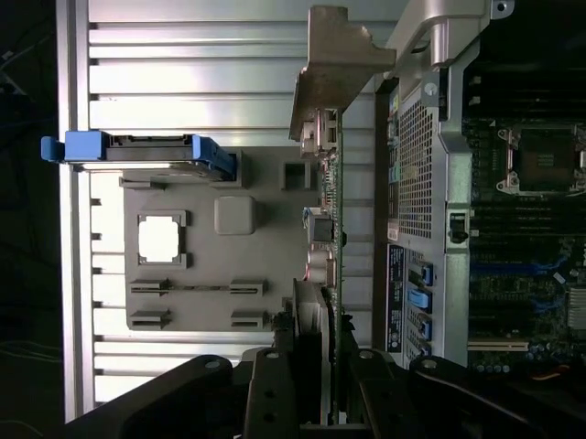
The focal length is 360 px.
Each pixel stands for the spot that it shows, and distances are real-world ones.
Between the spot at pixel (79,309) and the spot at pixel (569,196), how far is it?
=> I'd say 56.6 centimetres.
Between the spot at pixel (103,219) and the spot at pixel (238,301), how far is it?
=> I'd say 18.5 centimetres.
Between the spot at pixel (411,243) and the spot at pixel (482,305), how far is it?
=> I'd say 14.8 centimetres.
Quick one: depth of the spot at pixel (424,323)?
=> Depth: 26.7 centimetres.
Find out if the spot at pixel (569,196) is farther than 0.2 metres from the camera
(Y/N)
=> Y
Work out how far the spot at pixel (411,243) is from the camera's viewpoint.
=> It's about 31.1 centimetres away.
